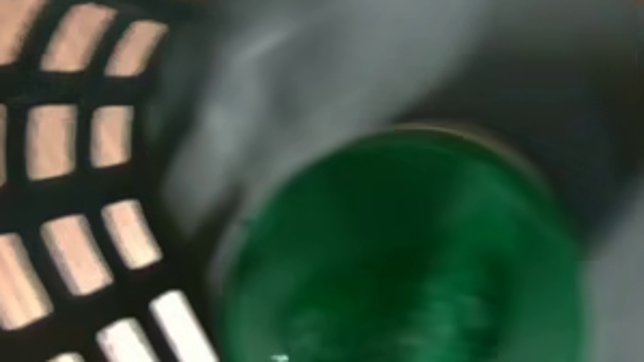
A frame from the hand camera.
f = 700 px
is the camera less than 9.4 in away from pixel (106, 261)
yes
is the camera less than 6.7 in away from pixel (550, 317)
yes
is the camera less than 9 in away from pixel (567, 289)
yes
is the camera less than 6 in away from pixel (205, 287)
no
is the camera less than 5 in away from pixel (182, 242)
no
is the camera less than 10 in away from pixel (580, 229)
yes
